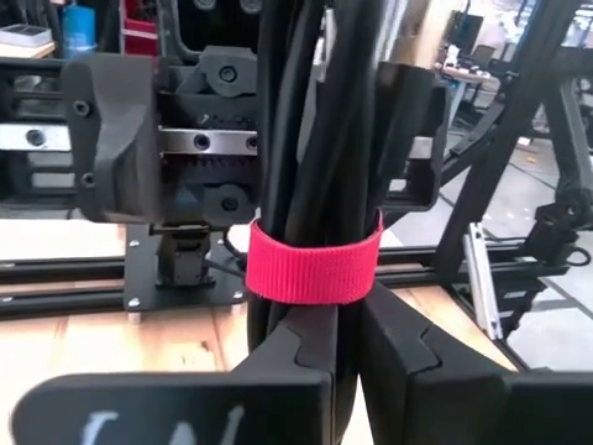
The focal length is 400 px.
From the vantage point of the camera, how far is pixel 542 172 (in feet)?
13.308

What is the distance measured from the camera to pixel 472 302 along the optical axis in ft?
1.792

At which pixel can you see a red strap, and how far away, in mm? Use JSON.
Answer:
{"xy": [315, 261], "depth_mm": 86}

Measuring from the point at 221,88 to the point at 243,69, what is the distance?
11mm

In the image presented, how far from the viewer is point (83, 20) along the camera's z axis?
2.857 m

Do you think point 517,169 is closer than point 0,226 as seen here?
No

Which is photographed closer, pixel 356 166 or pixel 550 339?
pixel 356 166

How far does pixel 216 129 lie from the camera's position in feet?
0.532

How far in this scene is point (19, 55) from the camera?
4.819 ft

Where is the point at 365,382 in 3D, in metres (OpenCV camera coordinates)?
(0.015, 0.036, 0.088)

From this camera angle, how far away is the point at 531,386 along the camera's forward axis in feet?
0.114

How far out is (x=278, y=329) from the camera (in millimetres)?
73

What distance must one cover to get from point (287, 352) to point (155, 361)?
0.355 m

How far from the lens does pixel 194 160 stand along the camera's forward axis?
166 mm

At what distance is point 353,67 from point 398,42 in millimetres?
13

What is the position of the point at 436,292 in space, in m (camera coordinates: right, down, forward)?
(0.200, 0.099, 0.562)

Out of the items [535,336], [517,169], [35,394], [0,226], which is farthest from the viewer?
[517,169]

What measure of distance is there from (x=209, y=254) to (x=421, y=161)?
355mm
